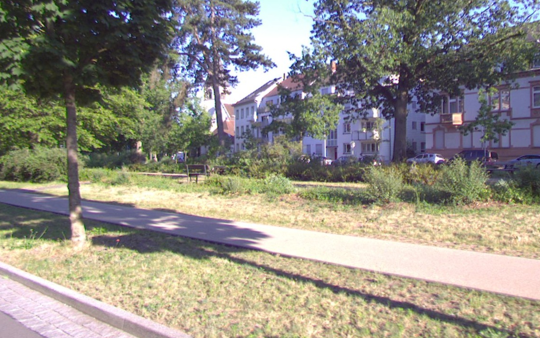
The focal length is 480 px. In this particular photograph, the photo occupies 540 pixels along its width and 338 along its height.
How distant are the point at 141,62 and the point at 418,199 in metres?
7.46

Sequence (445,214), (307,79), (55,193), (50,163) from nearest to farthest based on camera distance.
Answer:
(445,214) < (55,193) < (50,163) < (307,79)

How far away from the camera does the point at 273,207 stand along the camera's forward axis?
42.5 feet

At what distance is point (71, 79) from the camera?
25.8ft

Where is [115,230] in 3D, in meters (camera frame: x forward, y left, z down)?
(10.70, 3.23, 1.25)

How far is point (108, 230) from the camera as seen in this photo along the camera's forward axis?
10605 millimetres

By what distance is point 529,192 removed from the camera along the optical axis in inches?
406

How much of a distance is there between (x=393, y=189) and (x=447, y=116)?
140 feet

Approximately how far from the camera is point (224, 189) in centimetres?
1532

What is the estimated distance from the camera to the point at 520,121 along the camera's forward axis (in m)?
44.3

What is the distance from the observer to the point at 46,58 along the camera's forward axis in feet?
23.5

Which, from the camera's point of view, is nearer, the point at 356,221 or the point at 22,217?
the point at 356,221

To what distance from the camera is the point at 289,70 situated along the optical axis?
56072mm

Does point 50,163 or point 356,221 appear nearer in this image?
point 356,221

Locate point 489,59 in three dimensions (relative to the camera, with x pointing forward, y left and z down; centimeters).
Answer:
(2937, -1439, -694)

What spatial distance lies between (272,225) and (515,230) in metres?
5.04

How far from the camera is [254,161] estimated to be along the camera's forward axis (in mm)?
38722

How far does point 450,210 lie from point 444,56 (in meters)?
27.1

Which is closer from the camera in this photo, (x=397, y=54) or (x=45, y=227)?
(x=45, y=227)

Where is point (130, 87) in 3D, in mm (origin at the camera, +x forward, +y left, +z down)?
(8978, 2491, -1456)

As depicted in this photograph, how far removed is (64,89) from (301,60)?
160ft

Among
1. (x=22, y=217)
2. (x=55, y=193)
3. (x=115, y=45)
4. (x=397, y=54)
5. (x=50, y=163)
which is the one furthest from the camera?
(x=397, y=54)

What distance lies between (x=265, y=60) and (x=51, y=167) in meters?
29.4
